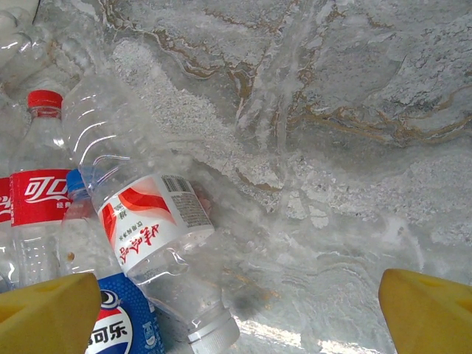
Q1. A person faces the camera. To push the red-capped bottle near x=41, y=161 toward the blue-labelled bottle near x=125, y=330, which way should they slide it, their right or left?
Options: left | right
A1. left

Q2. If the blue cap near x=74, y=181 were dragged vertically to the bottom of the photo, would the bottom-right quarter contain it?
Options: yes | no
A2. no

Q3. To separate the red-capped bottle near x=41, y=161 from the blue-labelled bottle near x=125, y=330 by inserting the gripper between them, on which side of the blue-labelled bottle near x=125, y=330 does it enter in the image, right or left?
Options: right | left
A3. left

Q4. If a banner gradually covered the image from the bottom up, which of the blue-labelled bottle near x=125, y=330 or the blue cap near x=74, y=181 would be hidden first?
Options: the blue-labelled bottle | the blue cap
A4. the blue-labelled bottle

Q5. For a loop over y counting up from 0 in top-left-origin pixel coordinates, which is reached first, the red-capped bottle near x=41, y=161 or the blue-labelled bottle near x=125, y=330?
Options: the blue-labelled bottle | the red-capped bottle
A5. the red-capped bottle

